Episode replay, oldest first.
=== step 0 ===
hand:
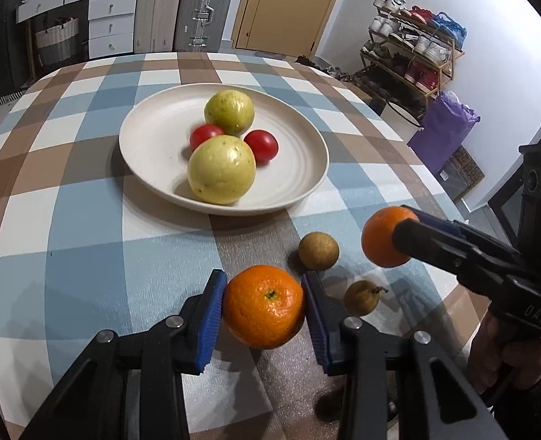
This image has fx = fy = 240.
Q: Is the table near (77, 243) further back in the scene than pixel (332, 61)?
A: no
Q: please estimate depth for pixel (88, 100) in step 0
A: ~0.218 m
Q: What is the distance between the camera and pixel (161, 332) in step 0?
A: ~0.070 m
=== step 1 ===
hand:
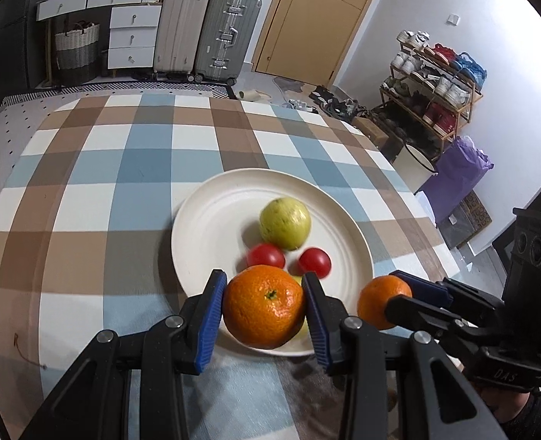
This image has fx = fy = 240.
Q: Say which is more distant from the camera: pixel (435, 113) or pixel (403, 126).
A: pixel (403, 126)
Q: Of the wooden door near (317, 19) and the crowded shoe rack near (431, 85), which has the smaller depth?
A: the crowded shoe rack
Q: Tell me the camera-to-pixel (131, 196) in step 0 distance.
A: ~0.162 m
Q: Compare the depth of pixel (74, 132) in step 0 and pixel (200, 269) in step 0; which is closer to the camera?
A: pixel (200, 269) in step 0
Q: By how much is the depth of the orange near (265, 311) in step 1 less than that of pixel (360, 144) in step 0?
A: 0.218 m
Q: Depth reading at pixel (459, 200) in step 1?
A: ~1.082 m
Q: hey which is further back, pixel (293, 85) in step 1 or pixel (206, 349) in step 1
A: pixel (293, 85) in step 1
